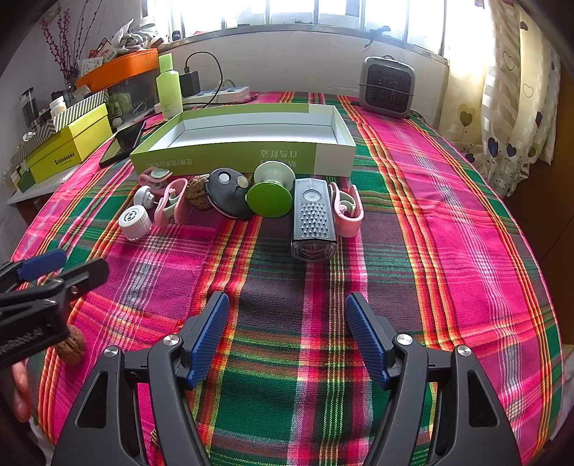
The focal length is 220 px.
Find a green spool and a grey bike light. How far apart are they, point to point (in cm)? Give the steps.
Green spool: at (271, 195), depth ≈ 15.3 cm
Grey bike light: at (313, 219), depth ≈ 13.7 cm
Gap across the image ≈ 3.3 cm
Depth gap = 15.3 - 13.7 = 1.6 cm
Total distance = sqrt(gap across the image^2 + depth gap^2) = sqrt(3.3^2 + 1.6^2) = 3.7 cm
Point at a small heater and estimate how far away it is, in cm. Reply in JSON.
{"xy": [387, 88], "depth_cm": 33.6}
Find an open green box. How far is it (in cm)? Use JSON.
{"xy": [244, 158], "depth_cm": 19.7}
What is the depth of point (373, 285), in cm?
12.9
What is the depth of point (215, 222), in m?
0.167
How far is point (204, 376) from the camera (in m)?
0.072
